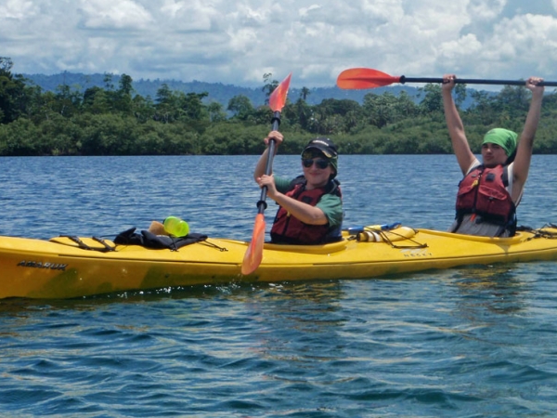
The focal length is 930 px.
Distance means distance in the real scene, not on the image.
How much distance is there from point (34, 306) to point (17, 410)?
2174mm

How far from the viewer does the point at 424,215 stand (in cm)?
1432

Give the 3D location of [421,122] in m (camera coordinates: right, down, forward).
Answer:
(11.20, -6.78, 72.27)

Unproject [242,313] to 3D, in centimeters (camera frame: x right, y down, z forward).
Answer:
(-24, 70, 622)

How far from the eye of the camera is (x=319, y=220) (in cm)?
716

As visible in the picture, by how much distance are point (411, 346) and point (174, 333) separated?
144 cm

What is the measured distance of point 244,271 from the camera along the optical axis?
686cm

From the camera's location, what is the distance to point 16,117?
67.6 m

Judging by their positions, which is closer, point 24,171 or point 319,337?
point 319,337

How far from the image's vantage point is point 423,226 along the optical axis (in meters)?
12.6

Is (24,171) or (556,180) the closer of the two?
(556,180)

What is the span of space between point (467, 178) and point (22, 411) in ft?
15.7

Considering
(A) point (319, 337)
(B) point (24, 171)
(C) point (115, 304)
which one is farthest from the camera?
(B) point (24, 171)

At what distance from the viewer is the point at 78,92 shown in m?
76.1

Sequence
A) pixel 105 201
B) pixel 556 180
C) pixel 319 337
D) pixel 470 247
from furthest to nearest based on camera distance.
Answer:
pixel 556 180, pixel 105 201, pixel 470 247, pixel 319 337

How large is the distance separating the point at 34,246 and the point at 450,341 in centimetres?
294

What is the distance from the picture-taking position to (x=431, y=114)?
77160mm

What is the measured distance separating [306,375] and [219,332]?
3.48 feet

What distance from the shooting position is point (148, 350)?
207 inches

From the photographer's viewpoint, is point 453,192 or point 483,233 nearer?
point 483,233

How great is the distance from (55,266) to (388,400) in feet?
9.90

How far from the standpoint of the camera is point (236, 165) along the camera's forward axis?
135ft

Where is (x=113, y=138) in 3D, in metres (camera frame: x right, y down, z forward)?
(-10.41, -4.43, 59.22)
